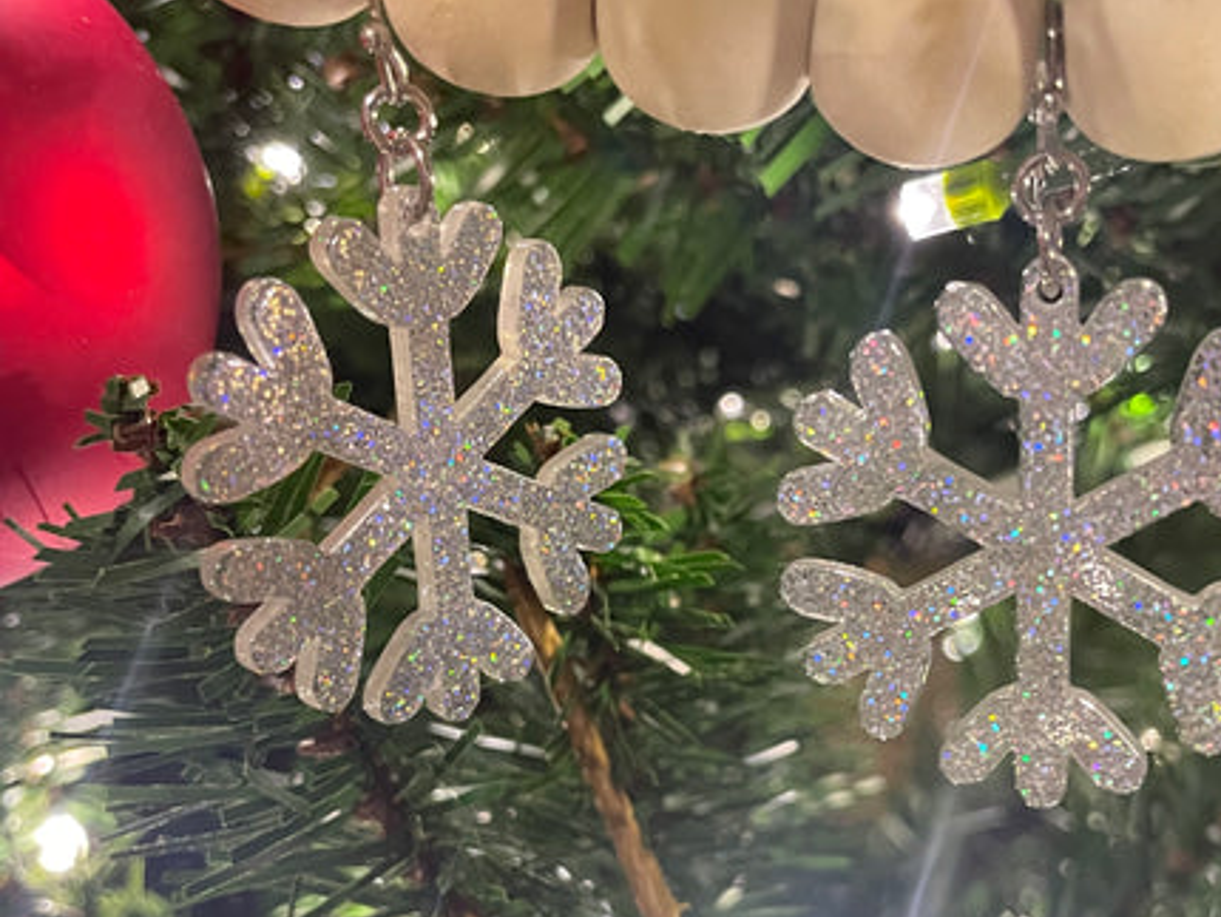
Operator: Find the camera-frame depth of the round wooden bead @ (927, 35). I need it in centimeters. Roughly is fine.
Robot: 17 cm
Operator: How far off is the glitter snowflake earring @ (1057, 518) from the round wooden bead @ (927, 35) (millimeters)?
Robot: 39 mm
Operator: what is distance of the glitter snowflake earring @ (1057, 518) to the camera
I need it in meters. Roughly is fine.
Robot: 0.19 m
